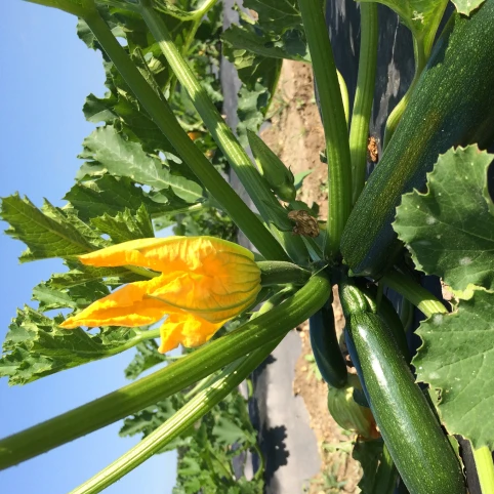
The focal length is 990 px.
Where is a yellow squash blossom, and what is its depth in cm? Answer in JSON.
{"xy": [177, 288], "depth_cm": 61.5}
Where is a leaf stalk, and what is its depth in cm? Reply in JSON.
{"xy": [184, 143], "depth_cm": 75.2}
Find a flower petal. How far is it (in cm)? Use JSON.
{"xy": [173, 255], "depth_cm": 61.5}
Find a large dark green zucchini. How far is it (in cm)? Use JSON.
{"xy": [404, 414], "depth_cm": 71.6}
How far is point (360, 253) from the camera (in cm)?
76.2
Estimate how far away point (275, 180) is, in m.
0.806
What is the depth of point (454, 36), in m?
0.685
